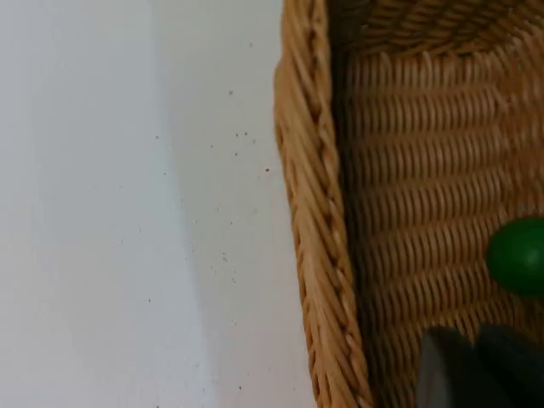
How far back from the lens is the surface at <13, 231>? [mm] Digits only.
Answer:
199
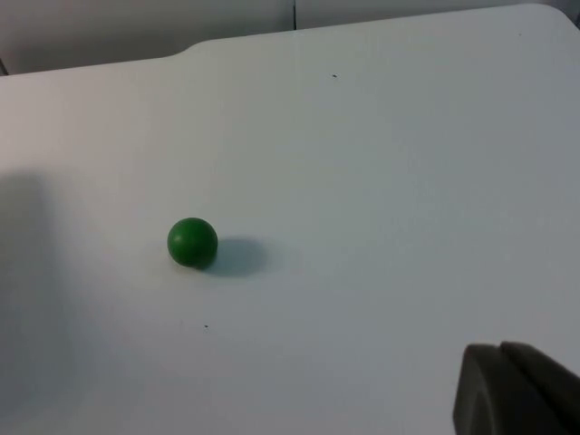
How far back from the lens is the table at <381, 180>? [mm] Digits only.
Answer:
546
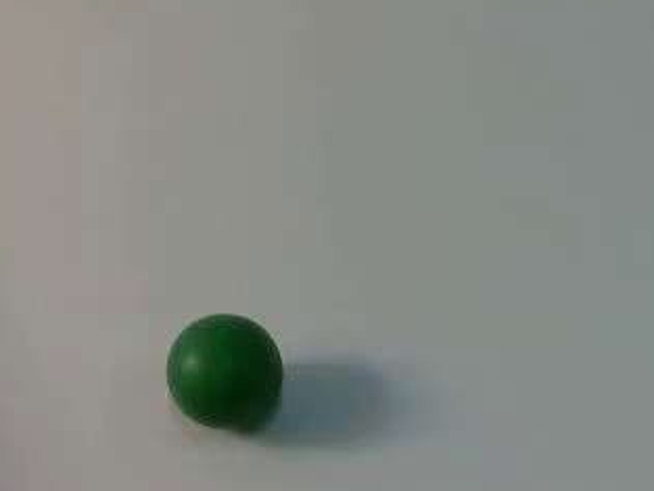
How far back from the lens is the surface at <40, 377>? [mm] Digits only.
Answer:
517
